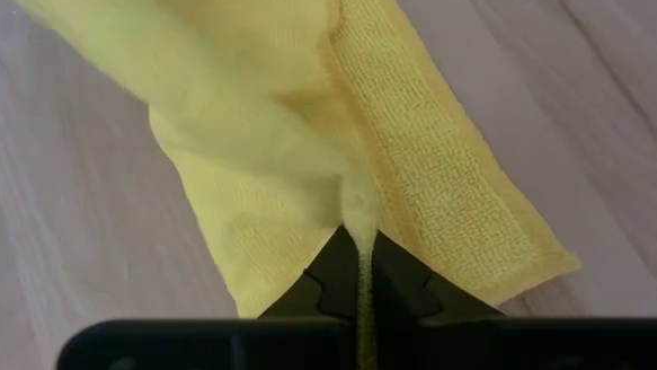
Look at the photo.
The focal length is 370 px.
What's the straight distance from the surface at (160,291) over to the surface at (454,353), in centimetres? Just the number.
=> 13.8
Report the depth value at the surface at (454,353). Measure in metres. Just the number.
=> 0.047
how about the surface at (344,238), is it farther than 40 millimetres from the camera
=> Yes.
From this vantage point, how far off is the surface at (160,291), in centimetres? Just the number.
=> 15.1
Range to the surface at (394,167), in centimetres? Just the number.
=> 12.4
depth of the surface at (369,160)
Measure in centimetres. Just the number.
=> 12.5
